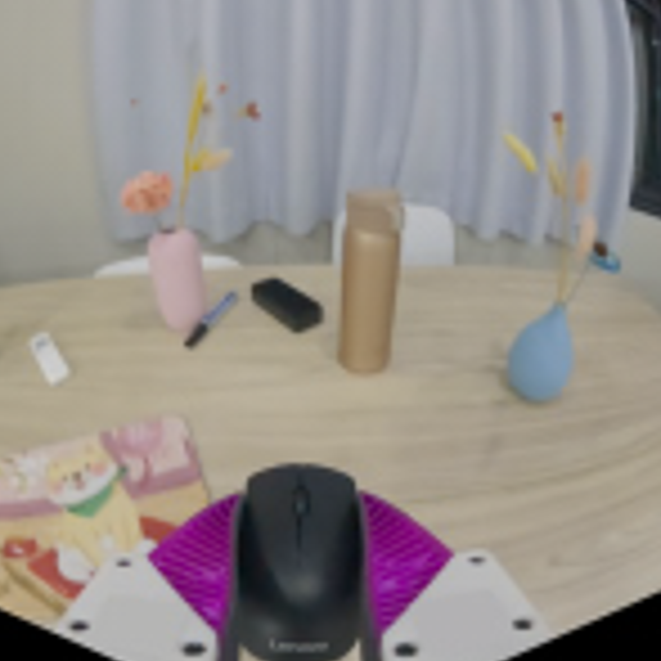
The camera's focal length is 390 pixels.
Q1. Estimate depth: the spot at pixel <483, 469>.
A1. Around 0.362 metres.

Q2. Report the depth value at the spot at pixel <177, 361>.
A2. Around 0.486 metres.

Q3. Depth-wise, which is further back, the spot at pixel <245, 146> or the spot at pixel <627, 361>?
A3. The spot at pixel <245, 146>.

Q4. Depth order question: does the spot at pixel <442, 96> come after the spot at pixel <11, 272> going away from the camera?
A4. No.

